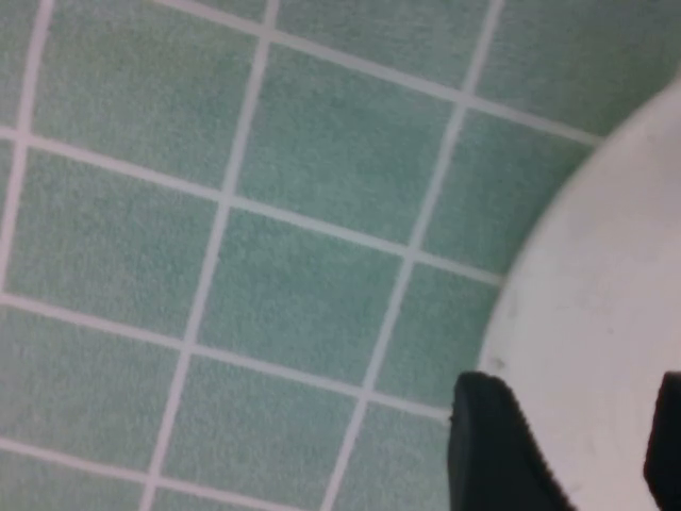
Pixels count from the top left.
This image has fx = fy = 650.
Input: Find the distance between the spot at (450, 26) and the camera. In cm, please. Roughly is fine.
Output: ~16 cm
Input: Let me know the depth of the spot at (64, 269). In cm, please. Roughly is fine.
Output: ~17 cm
Input: How far into the scene is the white plate @ (607, 267), counting from the camera (cm)? Roughly is fine.
Output: ~17 cm
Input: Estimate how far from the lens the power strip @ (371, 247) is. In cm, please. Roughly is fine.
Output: not found
